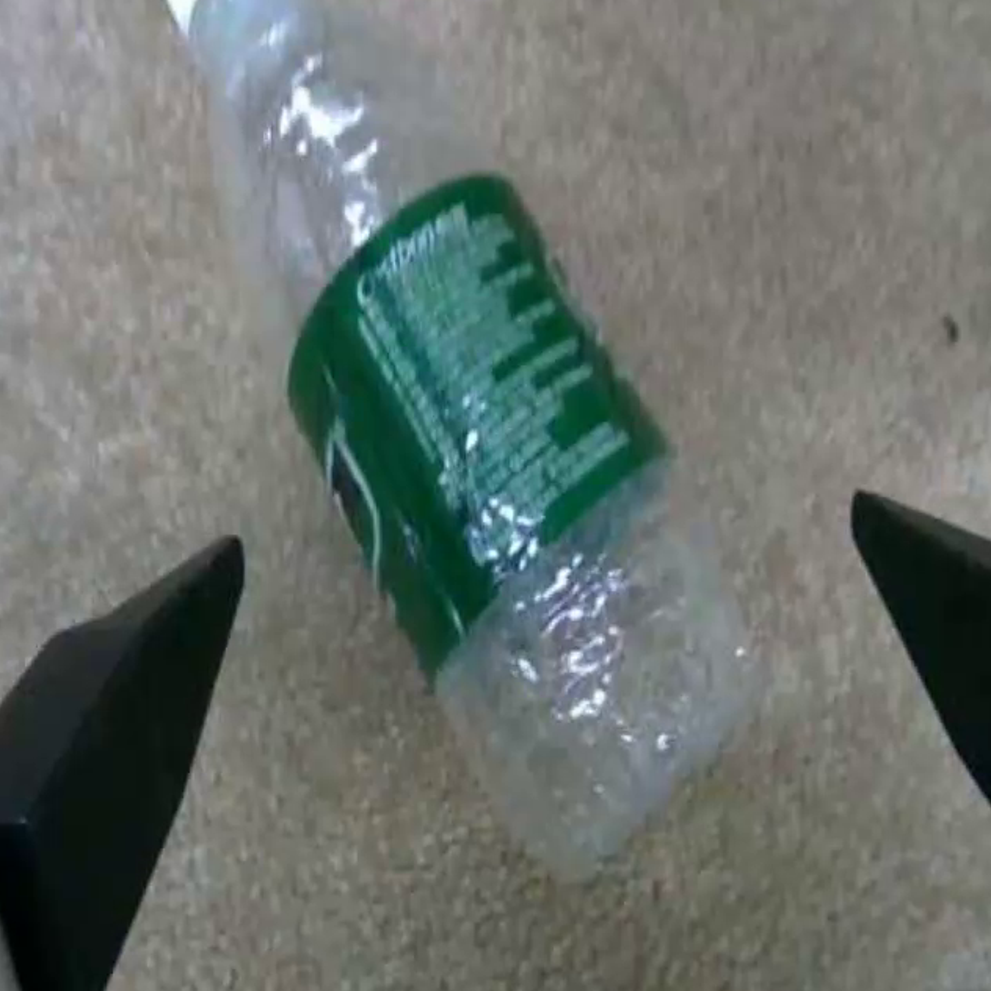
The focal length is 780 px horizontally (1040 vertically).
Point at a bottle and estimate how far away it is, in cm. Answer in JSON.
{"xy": [497, 469], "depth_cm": 12.9}
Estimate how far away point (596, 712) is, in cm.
13.3
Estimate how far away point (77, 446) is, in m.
0.181
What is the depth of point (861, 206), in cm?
22.0
